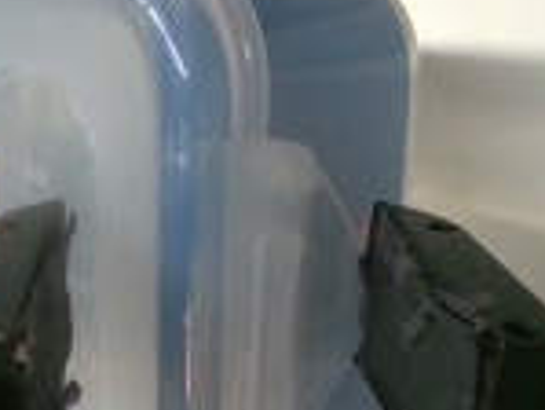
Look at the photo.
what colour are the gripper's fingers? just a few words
dark grey, almost black
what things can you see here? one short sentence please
there are clear plastic containers or lids, a blue plastic bin, and two dark gripper fingers on a pale surface.
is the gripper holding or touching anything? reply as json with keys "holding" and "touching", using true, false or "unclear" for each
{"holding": false, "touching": "unclear"}
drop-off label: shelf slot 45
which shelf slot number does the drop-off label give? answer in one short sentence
the label says shelf slot 45.
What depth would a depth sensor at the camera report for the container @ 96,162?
Approximately 3.6 inches.
